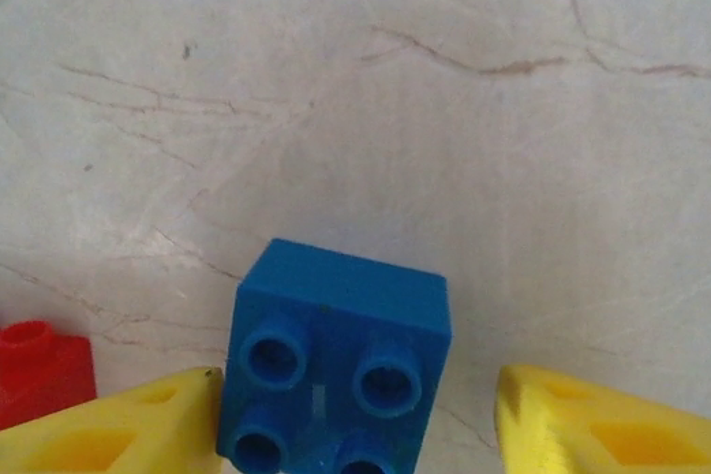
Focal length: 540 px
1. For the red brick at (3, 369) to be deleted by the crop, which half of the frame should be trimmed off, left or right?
Left
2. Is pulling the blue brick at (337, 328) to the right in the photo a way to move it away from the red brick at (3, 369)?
Yes
